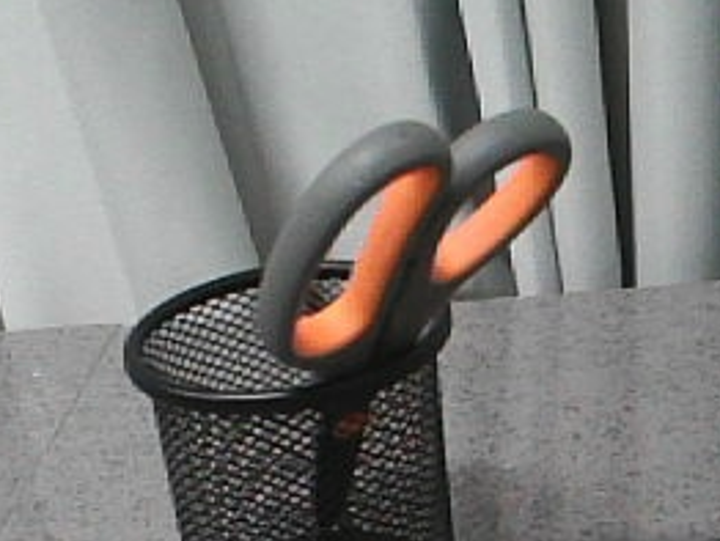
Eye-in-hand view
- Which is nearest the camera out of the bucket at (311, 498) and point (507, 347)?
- the bucket at (311, 498)
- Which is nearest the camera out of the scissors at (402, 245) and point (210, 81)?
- the scissors at (402, 245)
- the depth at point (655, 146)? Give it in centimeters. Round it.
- approx. 60cm
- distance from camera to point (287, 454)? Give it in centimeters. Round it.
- approx. 33cm
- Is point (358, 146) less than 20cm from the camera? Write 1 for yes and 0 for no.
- 0
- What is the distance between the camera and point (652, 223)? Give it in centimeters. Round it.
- approx. 62cm
